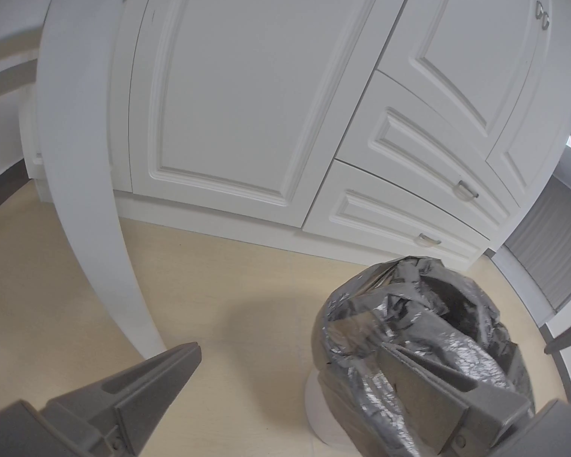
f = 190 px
The range from the camera to pixel column 243, row 186 is 400 millimeters.
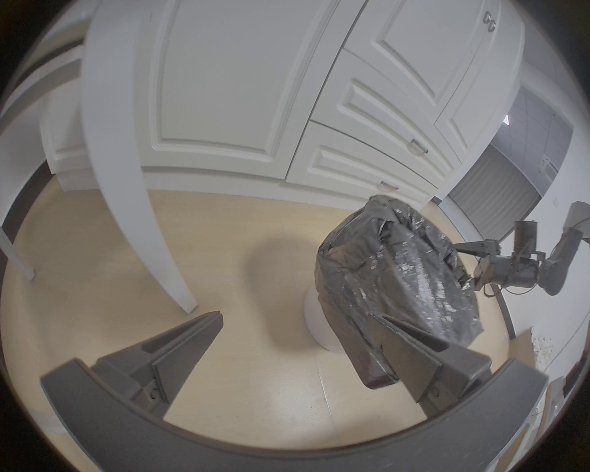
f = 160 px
The range from the camera to pixel column 234, row 286 is 297 millimeters.
